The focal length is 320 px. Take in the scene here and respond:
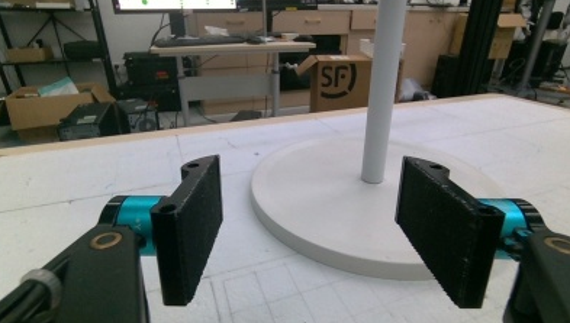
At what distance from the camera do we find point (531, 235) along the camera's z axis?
6.5 centimetres

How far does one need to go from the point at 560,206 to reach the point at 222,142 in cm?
32.8

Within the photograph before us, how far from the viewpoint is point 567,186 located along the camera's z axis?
0.949 feet

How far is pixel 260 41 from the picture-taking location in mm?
1544

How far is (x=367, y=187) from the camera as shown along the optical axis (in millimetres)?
259

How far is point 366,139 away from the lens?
10.16 inches

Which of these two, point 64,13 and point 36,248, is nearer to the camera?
point 36,248

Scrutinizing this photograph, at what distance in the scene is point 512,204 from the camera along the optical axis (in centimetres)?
8.0

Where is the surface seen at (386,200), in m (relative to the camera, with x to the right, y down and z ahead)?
(0.078, 0.030, 0.242)

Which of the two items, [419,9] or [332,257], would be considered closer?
[332,257]

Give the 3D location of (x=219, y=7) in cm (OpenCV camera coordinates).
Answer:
(-33.8, -79.6, 161.7)

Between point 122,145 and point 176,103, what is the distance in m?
2.297

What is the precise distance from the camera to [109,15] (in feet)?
8.098

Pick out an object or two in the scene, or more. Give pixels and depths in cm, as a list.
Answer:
- pole [382, 84]: 23.4 cm

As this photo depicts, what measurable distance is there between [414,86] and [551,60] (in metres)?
2.044

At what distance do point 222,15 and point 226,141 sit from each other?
2174 mm

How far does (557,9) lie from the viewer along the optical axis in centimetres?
321.5

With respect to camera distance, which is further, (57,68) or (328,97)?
(57,68)
